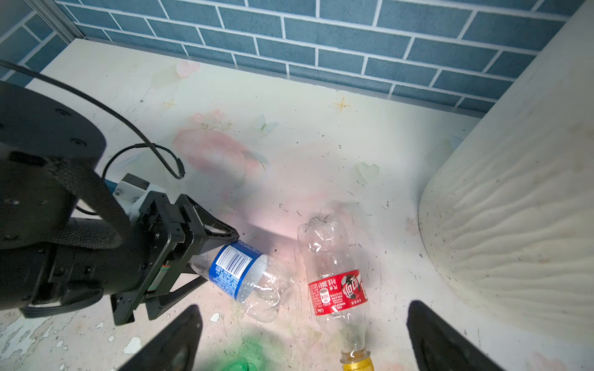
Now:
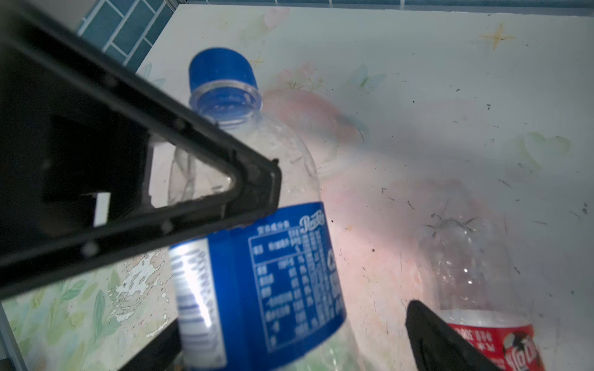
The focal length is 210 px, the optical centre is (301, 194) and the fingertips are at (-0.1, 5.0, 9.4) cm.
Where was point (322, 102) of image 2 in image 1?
[231, 141]
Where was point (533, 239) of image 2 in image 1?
[365, 224]
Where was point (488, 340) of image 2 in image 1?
[334, 283]
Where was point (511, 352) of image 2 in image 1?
[345, 286]
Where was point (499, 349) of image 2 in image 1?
[339, 287]
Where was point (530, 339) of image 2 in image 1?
[355, 277]
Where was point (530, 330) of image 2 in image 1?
[356, 273]
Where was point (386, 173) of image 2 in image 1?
[281, 193]
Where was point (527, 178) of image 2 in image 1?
[361, 189]
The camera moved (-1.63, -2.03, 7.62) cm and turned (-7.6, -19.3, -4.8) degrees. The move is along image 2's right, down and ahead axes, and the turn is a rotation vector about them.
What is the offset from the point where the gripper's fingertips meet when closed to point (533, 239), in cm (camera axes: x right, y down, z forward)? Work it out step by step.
In image 1: (365, 224)
Lens distortion: small
Corrected for the turn = (365, 224) rotated by (7.6, 19.3, 4.8) degrees = (451, 208)
Shift in x = 451 - 533 = -82 px
Pixels from centre = 451 - 301 = 150 px
Depth = (focal length * move right - pixels from centre * move ahead) / shift = (210 * (-1.63) - 150 * 7.62) / (-82) = (-342.3 - 1143) / (-82) = -1485.3 / (-82) = 18.1 cm
Right of the camera: about 20.0 cm
Down from the camera: about 3.6 cm
Offset = (right, down, depth) - fingertips = (20.0, 3.6, 18.1) - (-0.1, 5.0, 9.4) = (20.1, -1.4, 8.7) cm
Would closing now pinch that exact spot? no
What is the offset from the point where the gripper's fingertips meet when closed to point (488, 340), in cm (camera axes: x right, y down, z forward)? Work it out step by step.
In image 1: (334, 283)
Lens distortion: small
Corrected for the turn = (334, 283) rotated by (7.6, 19.3, 4.8) degrees = (403, 265)
Shift in x = 403 - 488 = -85 px
Pixels from centre = 403 - 301 = 102 px
Depth = (focal length * move right - pixels from centre * move ahead) / shift = (210 * (-1.63) - 102 * 7.62) / (-85) = (-342.3 - 777.24) / (-85) = -1119.54 / (-85) = 13.2 cm
Right of the camera: about 11.8 cm
Down from the camera: about 8.7 cm
Offset = (right, down, depth) - fingertips = (11.8, 8.7, 13.2) - (-0.1, 5.0, 9.4) = (11.9, 3.7, 3.8) cm
Would closing now pinch that exact spot? no
